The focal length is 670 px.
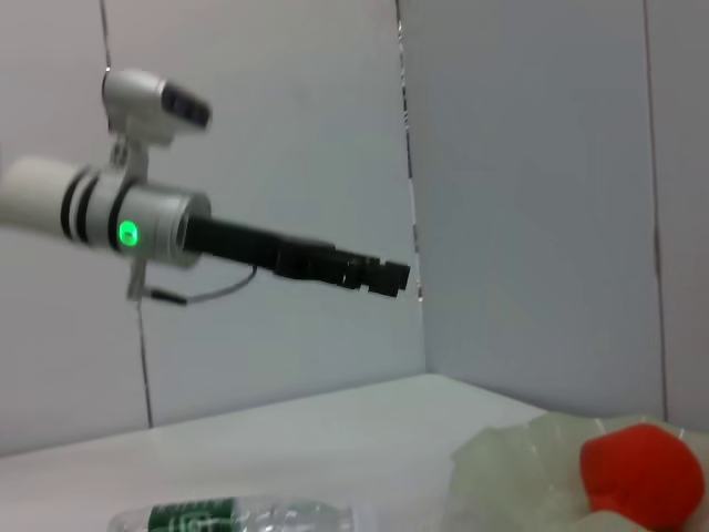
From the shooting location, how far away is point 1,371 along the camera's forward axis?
793mm

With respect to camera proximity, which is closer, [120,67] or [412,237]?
[120,67]

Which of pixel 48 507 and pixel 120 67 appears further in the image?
pixel 120 67

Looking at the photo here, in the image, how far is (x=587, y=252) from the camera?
0.733 m

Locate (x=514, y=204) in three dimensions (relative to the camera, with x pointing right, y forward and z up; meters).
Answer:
(0.186, 0.819, 0.077)

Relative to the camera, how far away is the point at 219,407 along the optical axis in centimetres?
90.3

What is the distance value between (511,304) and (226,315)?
1.226 feet

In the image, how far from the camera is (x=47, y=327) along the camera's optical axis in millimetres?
811

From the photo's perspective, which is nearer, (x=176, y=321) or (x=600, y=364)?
(x=600, y=364)

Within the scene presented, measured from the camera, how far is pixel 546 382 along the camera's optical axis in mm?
815

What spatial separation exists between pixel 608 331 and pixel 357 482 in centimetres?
31.3

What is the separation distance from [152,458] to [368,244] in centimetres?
41.3

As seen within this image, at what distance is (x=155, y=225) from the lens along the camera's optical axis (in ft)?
1.606

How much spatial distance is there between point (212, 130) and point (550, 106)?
16.50 inches

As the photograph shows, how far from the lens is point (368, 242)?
0.976 meters

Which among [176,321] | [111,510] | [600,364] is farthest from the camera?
[176,321]

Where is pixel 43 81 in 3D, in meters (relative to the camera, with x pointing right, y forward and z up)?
(-0.366, 0.779, 0.214)

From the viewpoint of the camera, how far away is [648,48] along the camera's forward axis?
0.634 metres

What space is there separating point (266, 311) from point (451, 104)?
1.231ft

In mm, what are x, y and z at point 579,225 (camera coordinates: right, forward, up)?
(238, 737, 46)

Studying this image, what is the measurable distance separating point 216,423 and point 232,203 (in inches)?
11.26

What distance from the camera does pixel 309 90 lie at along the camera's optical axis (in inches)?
36.26

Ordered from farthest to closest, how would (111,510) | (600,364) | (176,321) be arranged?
(176,321), (600,364), (111,510)
